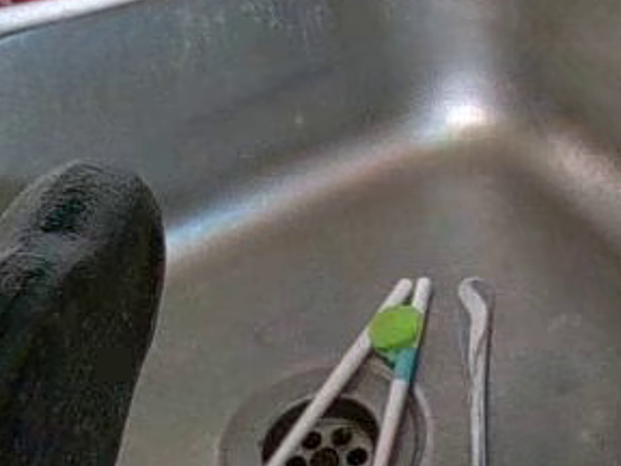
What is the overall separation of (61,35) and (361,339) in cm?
18.5

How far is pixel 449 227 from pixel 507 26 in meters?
0.104

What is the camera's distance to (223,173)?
43.8 cm

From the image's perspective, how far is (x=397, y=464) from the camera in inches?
13.68

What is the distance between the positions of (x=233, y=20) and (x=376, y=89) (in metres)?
0.088

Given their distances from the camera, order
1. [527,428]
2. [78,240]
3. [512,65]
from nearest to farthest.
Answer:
[78,240] < [527,428] < [512,65]

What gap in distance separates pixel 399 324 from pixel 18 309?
0.325m

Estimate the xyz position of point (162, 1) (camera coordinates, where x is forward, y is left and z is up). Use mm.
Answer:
(380, 64, 102)

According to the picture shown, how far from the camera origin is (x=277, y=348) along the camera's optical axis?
398 millimetres

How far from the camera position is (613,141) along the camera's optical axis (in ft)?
1.313

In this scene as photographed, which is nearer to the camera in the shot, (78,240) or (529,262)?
(78,240)

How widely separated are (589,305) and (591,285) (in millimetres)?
11

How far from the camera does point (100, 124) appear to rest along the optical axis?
39.9cm

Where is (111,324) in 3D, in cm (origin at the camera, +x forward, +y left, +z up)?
(8.9, 2.0, -0.9)

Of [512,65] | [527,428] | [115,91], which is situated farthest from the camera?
[512,65]

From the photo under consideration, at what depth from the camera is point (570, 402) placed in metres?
0.348

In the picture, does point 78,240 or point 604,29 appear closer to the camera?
point 78,240

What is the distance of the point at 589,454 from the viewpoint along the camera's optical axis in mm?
331

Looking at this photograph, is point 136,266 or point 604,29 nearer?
point 136,266

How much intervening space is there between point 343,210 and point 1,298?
374 millimetres

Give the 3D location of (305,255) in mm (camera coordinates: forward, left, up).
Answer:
(430, 2, -11)

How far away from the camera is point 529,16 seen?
411 millimetres

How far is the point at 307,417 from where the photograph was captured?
0.371m
